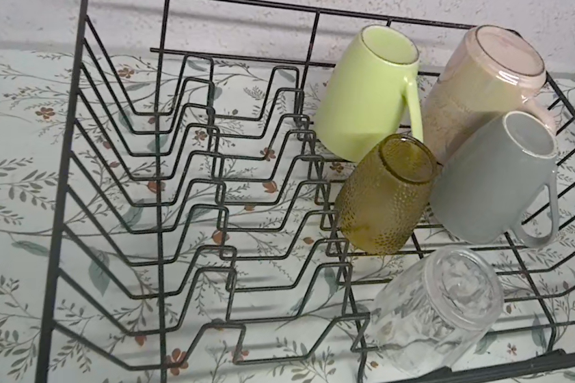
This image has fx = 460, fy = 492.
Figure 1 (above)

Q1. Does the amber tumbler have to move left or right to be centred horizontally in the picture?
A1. left

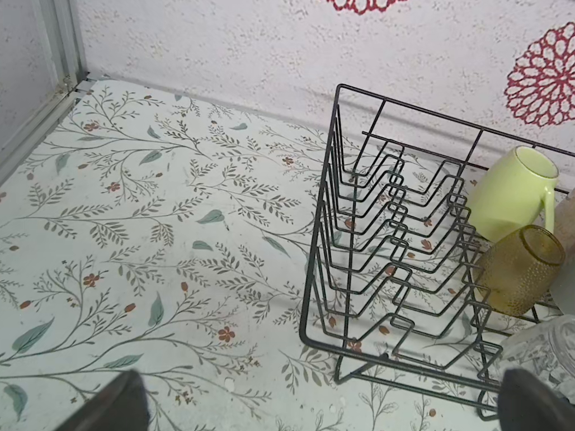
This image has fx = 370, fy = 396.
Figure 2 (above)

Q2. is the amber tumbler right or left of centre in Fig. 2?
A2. right

